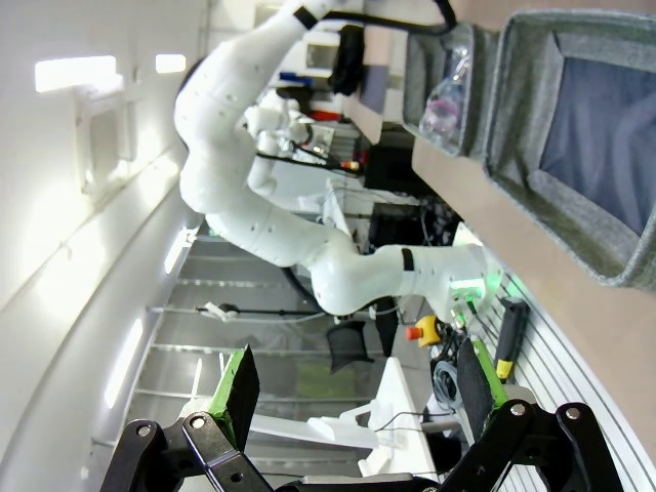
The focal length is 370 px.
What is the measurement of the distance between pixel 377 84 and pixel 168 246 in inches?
135.97

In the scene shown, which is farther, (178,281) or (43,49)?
(178,281)

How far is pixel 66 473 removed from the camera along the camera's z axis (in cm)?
177.2

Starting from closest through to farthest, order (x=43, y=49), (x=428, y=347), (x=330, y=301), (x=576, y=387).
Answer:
1. (x=576, y=387)
2. (x=330, y=301)
3. (x=428, y=347)
4. (x=43, y=49)

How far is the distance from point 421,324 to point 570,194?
707mm

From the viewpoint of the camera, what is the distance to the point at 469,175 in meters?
0.636

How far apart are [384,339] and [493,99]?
254.5 cm

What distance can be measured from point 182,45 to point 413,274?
15.608 ft

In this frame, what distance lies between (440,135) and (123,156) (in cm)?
304.9

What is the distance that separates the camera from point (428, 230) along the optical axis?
2.865m

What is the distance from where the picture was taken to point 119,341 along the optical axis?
9.535 feet

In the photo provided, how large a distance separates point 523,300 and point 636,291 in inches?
16.04

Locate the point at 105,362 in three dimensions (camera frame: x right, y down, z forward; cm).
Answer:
(-180.1, 88.1, 260.7)

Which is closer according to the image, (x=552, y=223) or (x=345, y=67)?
(x=552, y=223)

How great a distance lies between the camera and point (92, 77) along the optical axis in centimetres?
218.4

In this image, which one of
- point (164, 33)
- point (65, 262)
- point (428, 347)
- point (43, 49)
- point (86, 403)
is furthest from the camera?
point (164, 33)

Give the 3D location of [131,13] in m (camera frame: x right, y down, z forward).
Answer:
(-1.790, -2.196, 2.620)

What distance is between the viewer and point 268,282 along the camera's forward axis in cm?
441.5

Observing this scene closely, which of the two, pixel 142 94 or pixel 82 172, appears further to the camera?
pixel 142 94

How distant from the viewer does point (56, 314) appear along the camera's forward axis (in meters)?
1.946

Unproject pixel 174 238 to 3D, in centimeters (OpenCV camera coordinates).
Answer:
(-193.6, -19.5, 453.9)

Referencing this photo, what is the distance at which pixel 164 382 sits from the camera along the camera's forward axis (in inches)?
118.21

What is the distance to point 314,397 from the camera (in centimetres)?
326.9
